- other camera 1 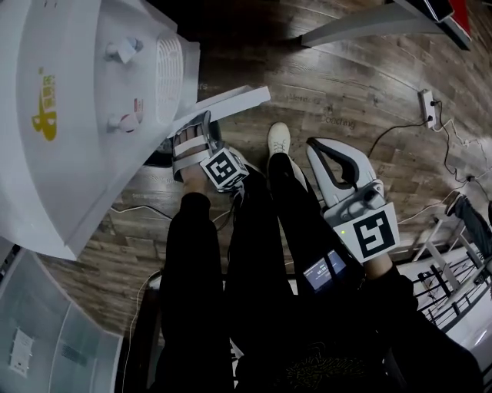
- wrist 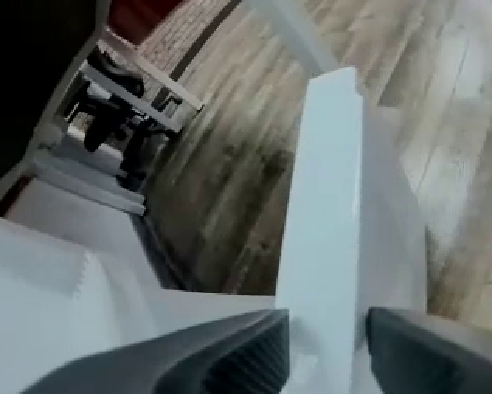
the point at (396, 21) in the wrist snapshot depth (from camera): 23 inches.
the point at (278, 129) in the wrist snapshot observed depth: 31 inches.
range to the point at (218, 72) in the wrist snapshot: 58 inches.
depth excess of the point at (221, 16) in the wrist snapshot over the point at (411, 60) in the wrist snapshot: 64 inches.
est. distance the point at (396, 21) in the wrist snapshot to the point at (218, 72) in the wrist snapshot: 45 inches.
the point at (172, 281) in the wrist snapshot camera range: 34 inches.
